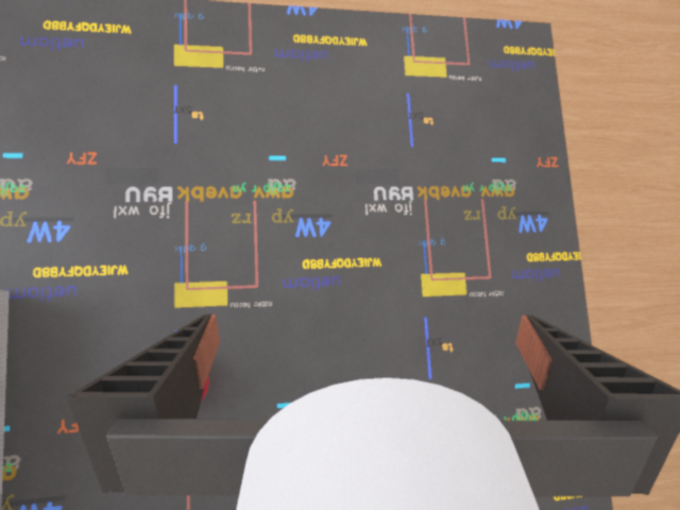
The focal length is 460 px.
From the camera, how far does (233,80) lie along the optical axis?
0.402 m

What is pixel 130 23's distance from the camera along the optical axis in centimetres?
39.4

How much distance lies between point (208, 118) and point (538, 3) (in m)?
1.298

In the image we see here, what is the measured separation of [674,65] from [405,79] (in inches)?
54.39

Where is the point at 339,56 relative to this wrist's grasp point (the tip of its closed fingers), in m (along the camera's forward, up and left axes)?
(0.253, 0.207, 0.011)

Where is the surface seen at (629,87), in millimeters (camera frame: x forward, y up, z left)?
(1334, 481, -832)

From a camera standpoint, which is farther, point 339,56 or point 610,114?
point 610,114

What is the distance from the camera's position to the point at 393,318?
39.4 centimetres

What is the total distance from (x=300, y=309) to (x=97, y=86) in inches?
9.75

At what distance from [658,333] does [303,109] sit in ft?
4.087

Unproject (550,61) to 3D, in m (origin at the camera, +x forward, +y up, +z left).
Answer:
(0.461, 0.192, -0.209)

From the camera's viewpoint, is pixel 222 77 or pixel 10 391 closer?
pixel 10 391

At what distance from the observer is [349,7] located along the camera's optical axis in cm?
122.1

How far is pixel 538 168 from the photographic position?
1.443 ft

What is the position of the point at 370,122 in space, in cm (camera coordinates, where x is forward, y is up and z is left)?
(41.8, 11.9, -2.7)

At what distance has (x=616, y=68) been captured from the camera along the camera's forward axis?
4.386 ft

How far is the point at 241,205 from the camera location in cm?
38.7

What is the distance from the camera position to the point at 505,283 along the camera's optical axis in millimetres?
417

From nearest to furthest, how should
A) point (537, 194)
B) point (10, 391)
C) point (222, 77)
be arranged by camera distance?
point (10, 391), point (222, 77), point (537, 194)

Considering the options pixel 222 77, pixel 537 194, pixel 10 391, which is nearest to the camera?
pixel 10 391

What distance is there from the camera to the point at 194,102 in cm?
39.3

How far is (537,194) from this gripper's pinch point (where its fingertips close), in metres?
0.329

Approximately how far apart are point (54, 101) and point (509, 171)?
39.5 cm

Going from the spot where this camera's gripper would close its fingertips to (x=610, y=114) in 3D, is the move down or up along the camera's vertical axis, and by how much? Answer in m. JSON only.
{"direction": "up", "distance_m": 0.424}

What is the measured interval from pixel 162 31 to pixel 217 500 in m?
0.385

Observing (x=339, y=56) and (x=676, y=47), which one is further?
(x=676, y=47)

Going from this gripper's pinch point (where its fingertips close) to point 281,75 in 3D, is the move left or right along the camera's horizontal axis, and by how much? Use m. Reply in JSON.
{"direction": "left", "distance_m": 0.062}
